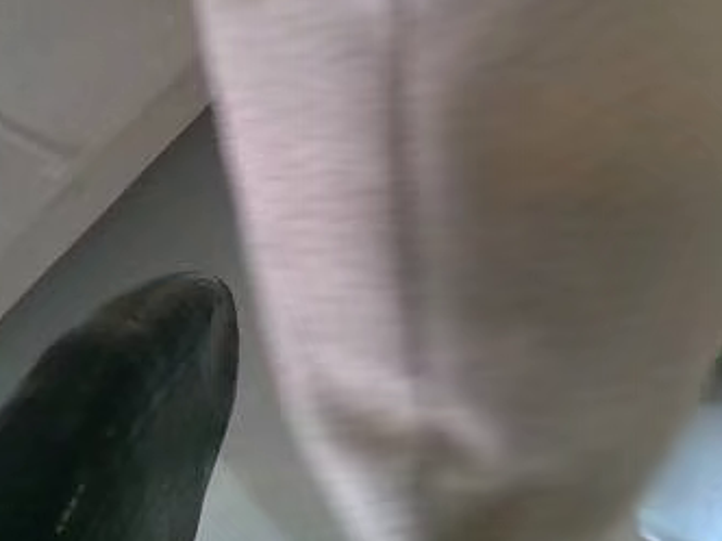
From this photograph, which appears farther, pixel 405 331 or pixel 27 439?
pixel 405 331

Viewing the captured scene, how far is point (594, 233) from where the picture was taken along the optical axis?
0.313ft

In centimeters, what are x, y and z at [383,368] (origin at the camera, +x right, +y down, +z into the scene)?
(0.3, 1.2, 10.5)

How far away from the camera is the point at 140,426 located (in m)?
0.075

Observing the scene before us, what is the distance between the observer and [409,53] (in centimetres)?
8.8

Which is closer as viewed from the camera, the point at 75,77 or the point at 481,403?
the point at 481,403

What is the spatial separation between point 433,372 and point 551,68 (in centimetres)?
3.7

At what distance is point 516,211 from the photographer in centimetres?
9.3

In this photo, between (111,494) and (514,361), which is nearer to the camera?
(111,494)

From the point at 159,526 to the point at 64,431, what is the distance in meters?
0.014

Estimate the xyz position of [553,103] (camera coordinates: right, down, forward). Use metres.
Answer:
(0.020, -0.017, 0.088)

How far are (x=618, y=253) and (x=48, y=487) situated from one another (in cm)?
6.3

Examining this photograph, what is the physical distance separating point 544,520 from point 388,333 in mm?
33

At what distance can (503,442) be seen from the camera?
10.5 cm

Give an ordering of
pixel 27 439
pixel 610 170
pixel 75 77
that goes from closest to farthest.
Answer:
1. pixel 27 439
2. pixel 610 170
3. pixel 75 77

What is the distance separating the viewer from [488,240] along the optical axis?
9.5 centimetres

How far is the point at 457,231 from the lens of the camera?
0.095m

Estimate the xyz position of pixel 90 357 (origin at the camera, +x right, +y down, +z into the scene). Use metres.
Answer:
(-0.023, 0.007, 0.078)

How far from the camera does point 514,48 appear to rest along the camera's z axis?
3.40 inches

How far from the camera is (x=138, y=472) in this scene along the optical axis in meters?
0.073

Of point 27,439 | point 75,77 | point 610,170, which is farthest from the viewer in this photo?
point 75,77

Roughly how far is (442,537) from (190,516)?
36 millimetres
